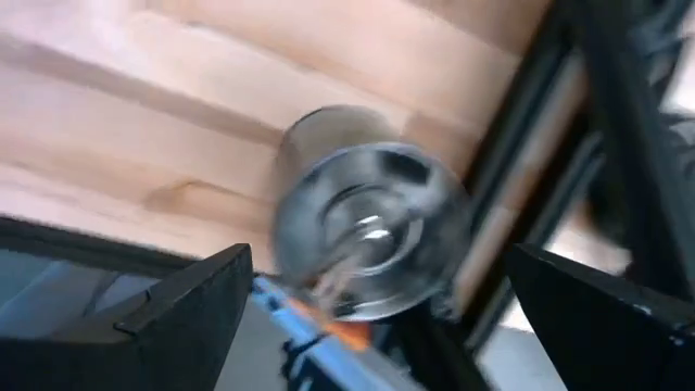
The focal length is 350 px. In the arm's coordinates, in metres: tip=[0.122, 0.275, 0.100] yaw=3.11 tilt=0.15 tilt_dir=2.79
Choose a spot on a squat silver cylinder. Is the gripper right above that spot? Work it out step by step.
Squat silver cylinder: pixel (373, 194)
Going straight down, the gripper lands at: (371, 215)
Gap right in the picture ≈ 0.001 m
Gap up in the picture ≈ 0.007 m
Picture right, in the arm's axes = (cos(yaw), sin(yaw)) = (cos(3.11), sin(3.11)) = (-1.000, 0.032)
Picture up, in the arm's axes = (-sin(yaw), cos(yaw)) = (-0.032, -1.000)
Move = gap right · picture right + gap up · picture up = 0.001 · (-1.000, 0.032) + 0.007 · (-0.032, -1.000) = (-0.001, -0.007) m
New position = tip + move = (0.122, 0.275) + (-0.001, -0.007) = (0.121, 0.268) m
Length of the move = √((-0.001)² + (-0.007)²) = 0.007 m
Lined up (within 0.02 m)? 0.007 < 0.02, so yes
